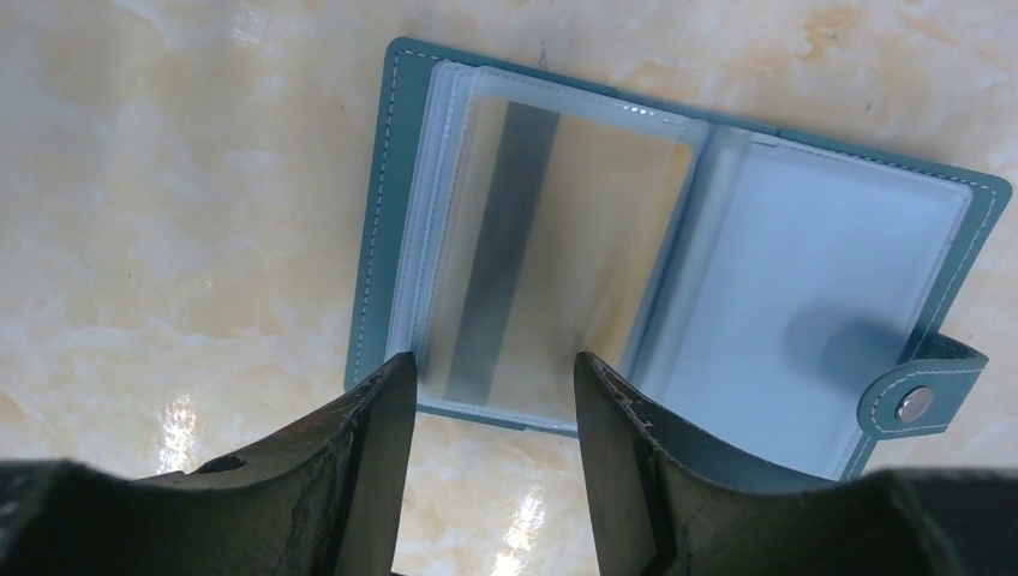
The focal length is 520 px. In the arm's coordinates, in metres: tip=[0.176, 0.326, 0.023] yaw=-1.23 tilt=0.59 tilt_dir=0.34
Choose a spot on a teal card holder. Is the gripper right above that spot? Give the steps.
Teal card holder: at (917, 393)
Spot straight below the gripper: (495, 354)
Error right in the picture ≈ 0.116 m
Error up in the picture ≈ -0.004 m
Picture right, in the arm's axes = (cos(yaw), sin(yaw)) = (cos(-1.23), sin(-1.23)) = (0.334, -0.942)
Picture up, in the arm's axes = (-sin(yaw), cos(yaw)) = (0.942, 0.334)
Move = error right · picture right + error up · picture up = 0.116 · (0.334, -0.942) + (-0.004) · (0.942, 0.334) = (0.035, -0.111) m
Goal = tip + move = (0.176, 0.326) + (0.035, -0.111) = (0.211, 0.215) m
Distance to move = √(0.035² + (-0.111)²) = 0.116 m
Lined up (within 0.02 m)? 0.116 ≥ 0.02, so no
